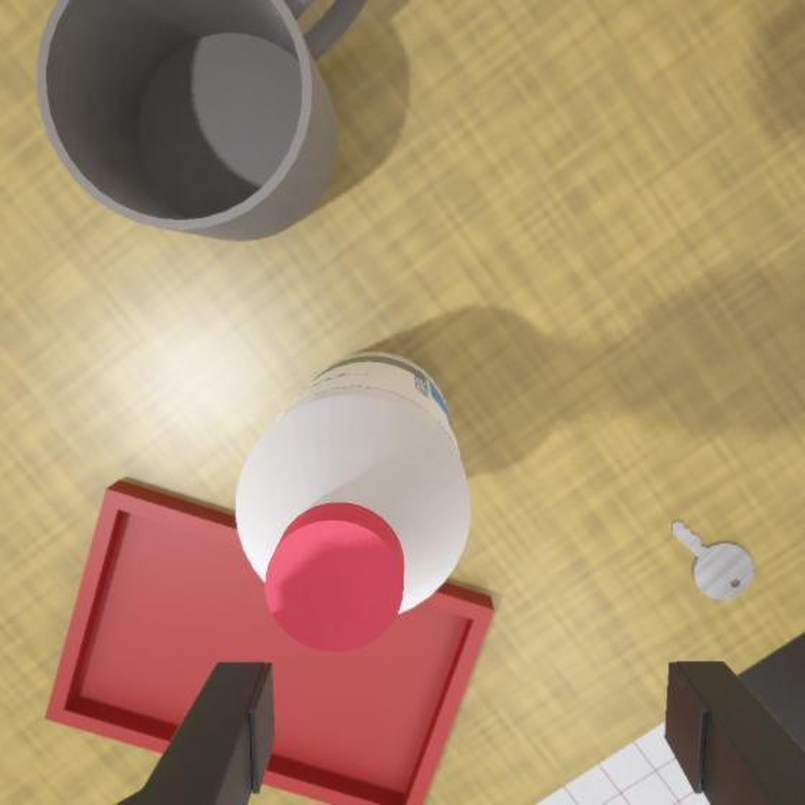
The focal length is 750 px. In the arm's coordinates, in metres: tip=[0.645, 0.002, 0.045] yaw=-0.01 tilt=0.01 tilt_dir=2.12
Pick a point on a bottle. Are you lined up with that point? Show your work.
Bottle: at (355, 475)
Going straight down, the gripper lands at: (451, 569)
Error right in the picture: about -0.025 m
Error up in the picture: about 0.034 m
Picture right, in the arm's axes = (cos(yaw), sin(yaw)) = (cos(-0.01), sin(-0.01)) = (1.000, -0.010)
Picture up, in the arm's axes = (-sin(yaw), cos(yaw)) = (0.010, 1.000)
Move = error right * picture right + error up * picture up = -0.025 * (1.000, -0.010) + 0.034 * (0.010, 1.000) = (-0.025, 0.034) m
Target = tip + move = (0.645, 0.002) + (-0.025, 0.034) = (0.620, 0.036) m
Distance to move = sqrt((-0.025)^2 + 0.034^2) = 0.042 m
Lined up (within 0.02 m)? 0.042 >= 0.02, so no
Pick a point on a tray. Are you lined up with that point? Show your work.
Tray: at (212, 608)
Going straight down, the gripper lands at: (451, 569)
Error right in the picture: about -0.103 m
Error up in the picture: about -0.067 m
Picture right, in the arm's axes = (cos(yaw), sin(yaw)) = (cos(-0.01), sin(-0.01)) = (1.000, -0.010)
Picture up, in the arm's axes = (-sin(yaw), cos(yaw)) = (0.010, 1.000)
Move = error right * picture right + error up * picture up = -0.103 * (1.000, -0.010) + (-0.067) * (0.010, 1.000) = (-0.104, -0.066) m
Target = tip + move = (0.645, 0.002) + (-0.104, -0.066) = (0.541, -0.064) m
Distance to move = sqrt((-0.104)^2 + (-0.066)^2) = 0.123 m
Lined up (within 0.02 m)? 0.123 >= 0.02, so no
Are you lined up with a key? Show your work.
Key: at (716, 565)
Going straight down, the gripper lands at: (451, 569)
Error right in the picture: about 0.124 m
Error up in the picture: about -0.047 m
Picture right, in the arm's axes = (cos(yaw), sin(yaw)) = (cos(-0.01), sin(-0.01)) = (1.000, -0.010)
Picture up, in the arm's axes = (-sin(yaw), cos(yaw)) = (0.010, 1.000)
Move = error right * picture right + error up * picture up = 0.124 * (1.000, -0.010) + (-0.047) * (0.010, 1.000) = (0.124, -0.048) m
Target = tip + move = (0.645, 0.002) + (0.124, -0.048) = (0.769, -0.046) m
Distance to move = sqrt(0.124^2 + (-0.048)^2) = 0.133 m
Lined up (within 0.02 m)? 0.133 >= 0.02, so no
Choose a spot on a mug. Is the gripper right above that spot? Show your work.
Mug: at (193, 109)
Going straight down, the gripper lands at: (451, 569)
Error right in the picture: about -0.099 m
Error up in the picture: about 0.149 m
Picture right, in the arm's axes = (cos(yaw), sin(yaw)) = (cos(-0.01), sin(-0.01)) = (1.000, -0.010)
Picture up, in the arm's axes = (-sin(yaw), cos(yaw)) = (0.010, 1.000)
Move = error right * picture right + error up * picture up = -0.099 * (1.000, -0.010) + 0.149 * (0.010, 1.000) = (-0.098, 0.150) m
Target = tip + move = (0.645, 0.002) + (-0.098, 0.150) = (0.547, 0.152) m
Distance to move = sqrt((-0.098)^2 + 0.150^2) = 0.179 m
Lined up (within 0.02 m)? 0.179 >= 0.02, so no
